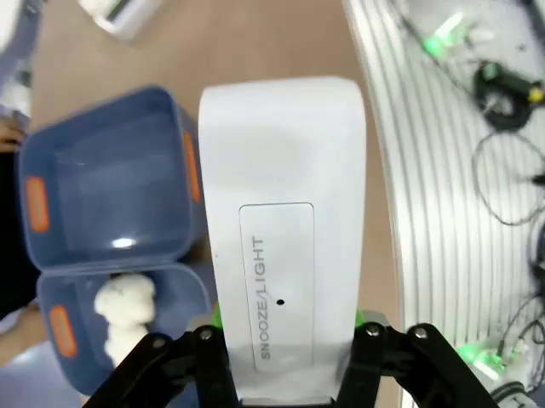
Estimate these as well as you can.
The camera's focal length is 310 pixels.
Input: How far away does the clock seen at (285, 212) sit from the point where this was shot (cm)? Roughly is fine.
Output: Looks like 9 centimeters.
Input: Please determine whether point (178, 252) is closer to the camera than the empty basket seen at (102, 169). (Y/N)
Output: Y.
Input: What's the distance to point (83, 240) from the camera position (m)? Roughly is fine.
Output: Roughly 0.43 meters.
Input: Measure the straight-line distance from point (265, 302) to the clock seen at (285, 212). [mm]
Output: Best guess: 31 millimeters.
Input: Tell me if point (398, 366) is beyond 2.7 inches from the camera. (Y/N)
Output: Y.
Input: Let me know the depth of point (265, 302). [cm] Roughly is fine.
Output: Depth: 10 centimeters.
